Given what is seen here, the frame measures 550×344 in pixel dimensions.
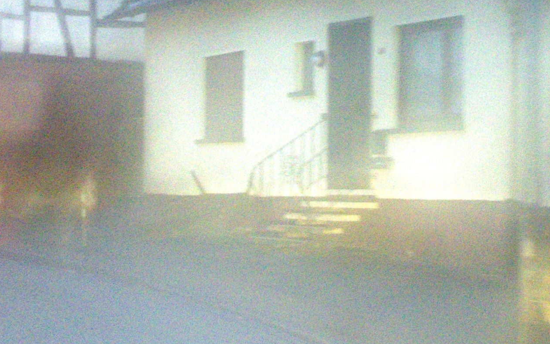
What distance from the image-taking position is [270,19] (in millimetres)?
22617

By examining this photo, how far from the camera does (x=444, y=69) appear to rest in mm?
19030

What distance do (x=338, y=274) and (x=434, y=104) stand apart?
3270 mm

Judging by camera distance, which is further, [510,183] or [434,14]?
[434,14]

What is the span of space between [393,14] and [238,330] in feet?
27.1

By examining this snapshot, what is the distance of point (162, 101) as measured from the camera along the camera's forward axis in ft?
86.2

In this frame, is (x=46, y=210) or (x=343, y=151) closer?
(x=343, y=151)

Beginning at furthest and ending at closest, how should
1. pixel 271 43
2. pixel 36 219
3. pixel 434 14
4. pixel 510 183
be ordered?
pixel 36 219 → pixel 271 43 → pixel 434 14 → pixel 510 183

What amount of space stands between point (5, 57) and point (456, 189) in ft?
36.0

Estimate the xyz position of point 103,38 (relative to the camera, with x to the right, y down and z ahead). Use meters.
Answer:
(-3.14, -2.43, 27.36)

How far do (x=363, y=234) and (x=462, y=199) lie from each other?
1.89m

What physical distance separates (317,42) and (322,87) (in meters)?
0.65

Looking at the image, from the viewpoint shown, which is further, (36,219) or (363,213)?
(36,219)

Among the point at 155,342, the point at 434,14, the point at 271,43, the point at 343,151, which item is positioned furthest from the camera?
the point at 271,43

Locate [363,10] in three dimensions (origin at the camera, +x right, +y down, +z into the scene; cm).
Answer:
(119, -215, 2006)

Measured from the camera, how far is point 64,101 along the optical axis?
87.7ft

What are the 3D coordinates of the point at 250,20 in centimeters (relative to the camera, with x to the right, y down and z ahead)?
(-37, -232, 2308)

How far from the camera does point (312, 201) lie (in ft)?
69.8

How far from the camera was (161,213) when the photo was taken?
22374 mm

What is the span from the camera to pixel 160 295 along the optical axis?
1500 cm

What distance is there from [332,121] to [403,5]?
2365 mm

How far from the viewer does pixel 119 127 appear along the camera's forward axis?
89.9 feet

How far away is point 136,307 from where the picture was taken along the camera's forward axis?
13.9 metres
